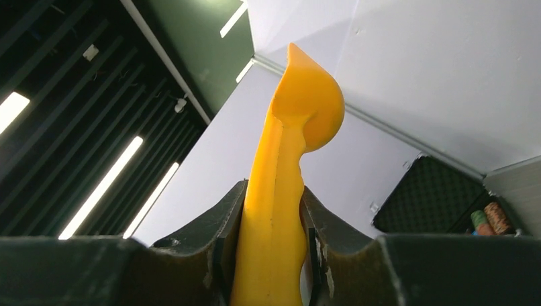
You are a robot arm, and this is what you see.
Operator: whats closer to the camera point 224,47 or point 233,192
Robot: Point 233,192.
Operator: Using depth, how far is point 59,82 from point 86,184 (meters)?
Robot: 0.7 meters.
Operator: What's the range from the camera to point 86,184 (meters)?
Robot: 2.1 meters.
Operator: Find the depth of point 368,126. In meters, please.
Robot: 1.1 meters.
